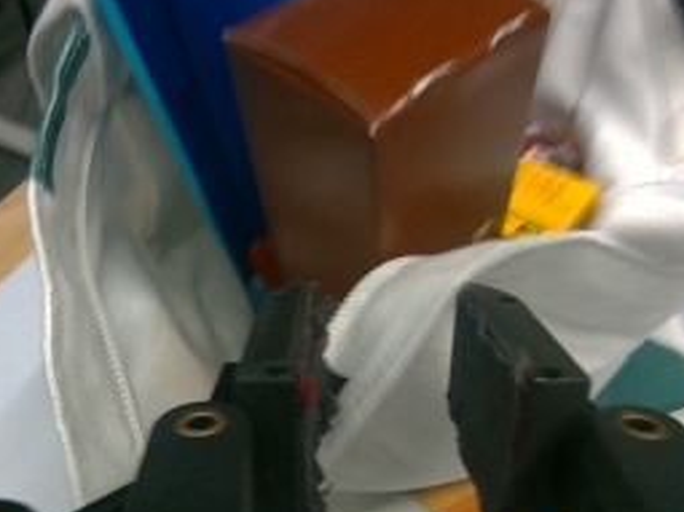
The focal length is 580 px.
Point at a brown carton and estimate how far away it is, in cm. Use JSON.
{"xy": [384, 76], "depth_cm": 12.1}
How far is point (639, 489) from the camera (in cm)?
6.0
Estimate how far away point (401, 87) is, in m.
0.120
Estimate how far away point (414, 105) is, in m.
0.120
